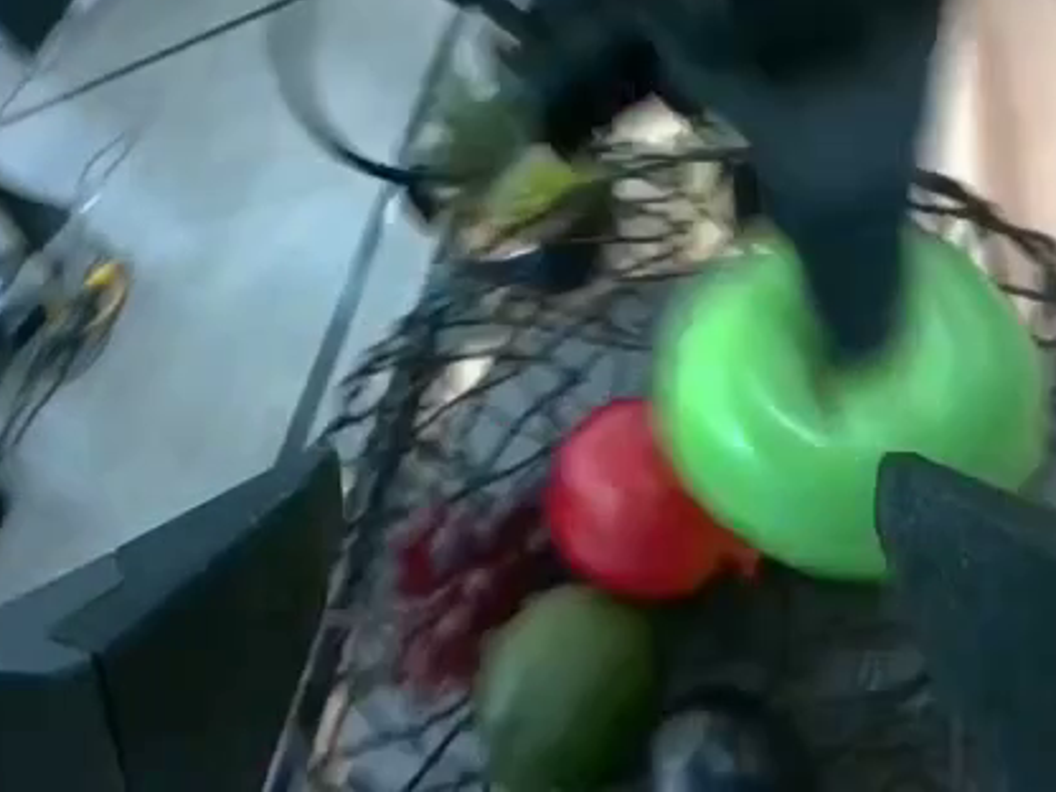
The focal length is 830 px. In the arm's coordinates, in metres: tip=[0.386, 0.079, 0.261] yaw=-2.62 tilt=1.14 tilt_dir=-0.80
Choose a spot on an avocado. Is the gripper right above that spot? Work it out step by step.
Avocado: pixel (562, 679)
Where the gripper would land: below the image
Offset right in the image ≈ -0.101 m
Offset up in the image ≈ 0.050 m
Image right, in the arm's axes = (cos(yaw), sin(yaw)) = (cos(-2.62), sin(-2.62)) = (-0.867, -0.498)
Image up, in the arm's axes = (-sin(yaw), cos(yaw)) = (0.498, -0.867)
Move = offset right * image right + offset up * image up = -0.101 * (-0.867, -0.498) + 0.050 * (0.498, -0.867) = (0.112, 0.007) m
Target = tip + move = (0.386, 0.079) + (0.112, 0.007) = (0.498, 0.086) m
Distance to move = sqrt(0.112^2 + 0.007^2) = 0.112 m
Lined up (within 0.02 m)? 0.112 >= 0.02, so no
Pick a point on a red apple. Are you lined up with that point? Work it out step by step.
Red apple: pixel (630, 503)
Where the gripper would land: below the image
Offset right in the image ≈ -0.062 m
Offset up in the image ≈ 0.103 m
Image right, in the arm's axes = (cos(yaw), sin(yaw)) = (cos(-2.62), sin(-2.62)) = (-0.867, -0.498)
Image up, in the arm's axes = (-sin(yaw), cos(yaw)) = (0.498, -0.867)
Move = offset right * image right + offset up * image up = -0.062 * (-0.867, -0.498) + 0.103 * (0.498, -0.867) = (0.105, -0.058) m
Target = tip + move = (0.386, 0.079) + (0.105, -0.058) = (0.491, 0.021) m
Distance to move = sqrt(0.105^2 + (-0.058)^2) = 0.120 m
Lined up (within 0.02 m)? 0.120 >= 0.02, so no
